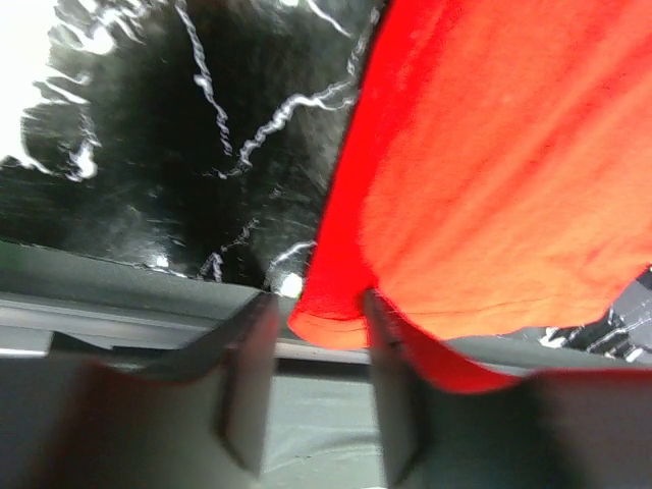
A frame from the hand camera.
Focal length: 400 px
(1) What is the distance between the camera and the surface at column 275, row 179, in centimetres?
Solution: approximately 10.8cm
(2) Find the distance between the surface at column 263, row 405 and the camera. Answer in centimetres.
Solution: approximately 10.9cm
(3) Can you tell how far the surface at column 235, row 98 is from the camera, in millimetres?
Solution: approximately 91mm
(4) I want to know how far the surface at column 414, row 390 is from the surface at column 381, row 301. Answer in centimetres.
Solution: approximately 6.2cm
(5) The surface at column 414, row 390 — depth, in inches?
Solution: approximately 2.7in
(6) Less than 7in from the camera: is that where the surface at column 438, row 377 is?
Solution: yes
